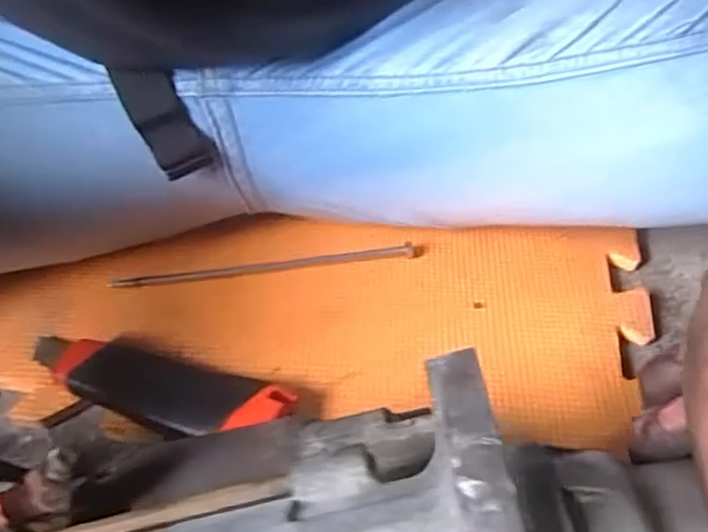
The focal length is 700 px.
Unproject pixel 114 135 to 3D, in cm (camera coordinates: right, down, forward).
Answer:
(-12.3, -6.7, 36.3)

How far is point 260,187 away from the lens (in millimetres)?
381

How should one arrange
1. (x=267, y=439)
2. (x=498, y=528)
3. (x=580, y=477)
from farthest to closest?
(x=267, y=439) → (x=580, y=477) → (x=498, y=528)

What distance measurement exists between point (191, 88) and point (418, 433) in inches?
7.58

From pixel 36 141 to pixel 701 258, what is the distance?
37.9 cm

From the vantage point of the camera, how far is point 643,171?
0.331m

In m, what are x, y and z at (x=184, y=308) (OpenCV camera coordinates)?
(-0.099, 0.025, 0.410)

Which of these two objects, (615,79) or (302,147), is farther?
(302,147)

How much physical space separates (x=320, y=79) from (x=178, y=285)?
0.523ft

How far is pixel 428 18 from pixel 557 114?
0.246 ft

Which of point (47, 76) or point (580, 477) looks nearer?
point (580, 477)

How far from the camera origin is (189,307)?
41.0 centimetres

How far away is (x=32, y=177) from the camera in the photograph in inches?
13.99

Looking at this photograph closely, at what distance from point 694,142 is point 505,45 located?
9.3 centimetres

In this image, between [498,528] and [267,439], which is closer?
[498,528]

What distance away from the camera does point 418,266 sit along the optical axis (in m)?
0.416

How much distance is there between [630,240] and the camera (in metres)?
0.421

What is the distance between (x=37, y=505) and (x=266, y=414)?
0.115 metres

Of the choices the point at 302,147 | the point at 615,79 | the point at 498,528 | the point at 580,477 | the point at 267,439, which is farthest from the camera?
the point at 302,147

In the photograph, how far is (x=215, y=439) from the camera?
0.893 feet

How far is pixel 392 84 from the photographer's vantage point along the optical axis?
326mm

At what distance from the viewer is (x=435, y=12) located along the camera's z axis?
330mm

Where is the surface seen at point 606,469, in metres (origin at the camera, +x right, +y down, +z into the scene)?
(0.064, 0.052, 0.180)
